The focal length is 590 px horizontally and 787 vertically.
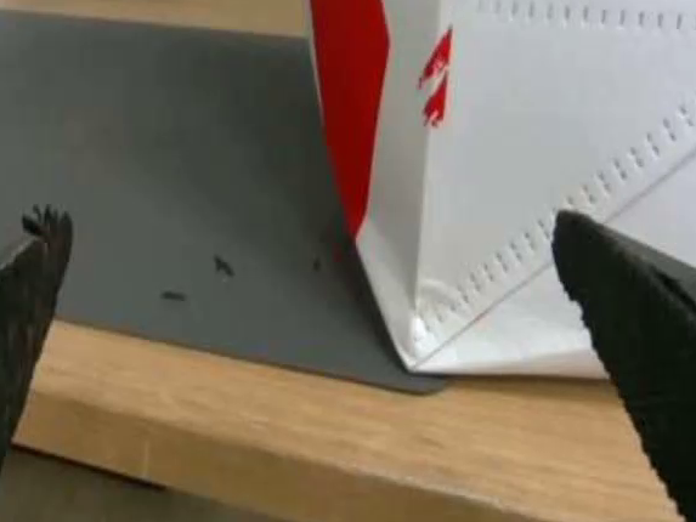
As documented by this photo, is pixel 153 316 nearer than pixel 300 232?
Yes

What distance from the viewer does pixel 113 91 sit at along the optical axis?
1.427ft

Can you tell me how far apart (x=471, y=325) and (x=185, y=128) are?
0.243 meters

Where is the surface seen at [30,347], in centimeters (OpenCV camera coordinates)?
(-5.9, 1.2, 10.4)

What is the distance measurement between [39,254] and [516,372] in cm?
18.5

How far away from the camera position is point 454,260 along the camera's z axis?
0.222m

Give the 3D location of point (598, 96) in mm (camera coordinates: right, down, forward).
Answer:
(81, -41, 203)

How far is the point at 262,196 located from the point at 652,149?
192mm

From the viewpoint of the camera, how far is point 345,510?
217mm

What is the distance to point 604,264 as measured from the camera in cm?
11.9

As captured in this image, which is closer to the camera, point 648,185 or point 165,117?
point 648,185

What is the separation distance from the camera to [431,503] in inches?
8.37

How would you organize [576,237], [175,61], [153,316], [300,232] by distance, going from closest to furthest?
[576,237], [153,316], [300,232], [175,61]

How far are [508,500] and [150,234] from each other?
0.188 metres

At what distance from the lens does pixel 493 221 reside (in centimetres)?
21.8

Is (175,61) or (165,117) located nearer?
(165,117)

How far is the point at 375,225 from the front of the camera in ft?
0.759

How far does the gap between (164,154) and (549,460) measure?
25.3cm

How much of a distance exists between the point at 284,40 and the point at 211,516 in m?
0.815

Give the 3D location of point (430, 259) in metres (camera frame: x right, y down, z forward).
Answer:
(0.029, -0.001, 0.222)

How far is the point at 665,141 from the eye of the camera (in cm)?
20.8

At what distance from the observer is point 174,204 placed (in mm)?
314

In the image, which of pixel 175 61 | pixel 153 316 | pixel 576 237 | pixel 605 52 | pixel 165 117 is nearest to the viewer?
pixel 576 237
